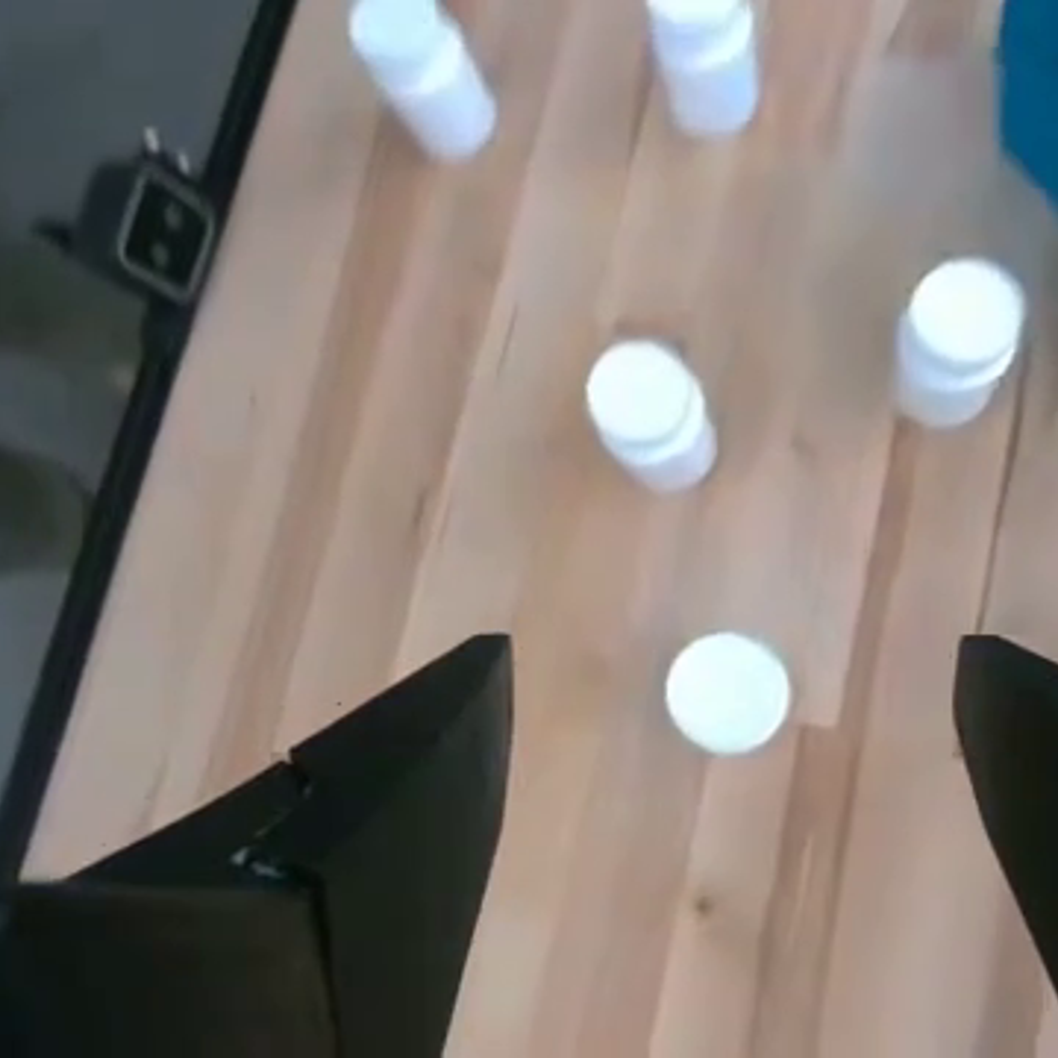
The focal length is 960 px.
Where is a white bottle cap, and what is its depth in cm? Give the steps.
Pixel: (724, 689)
Opposite edges: (668, 693), (789, 693)
Apparent size = 789 − 668 = 121 px
Actual size ≈ 3.7 cm
Depth = focal length × actual size ÷ apparent size = 960 × 3.7 ÷ 121 = 29.4 cm
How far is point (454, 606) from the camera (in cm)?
39.2
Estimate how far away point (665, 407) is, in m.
0.321
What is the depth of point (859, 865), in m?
0.348
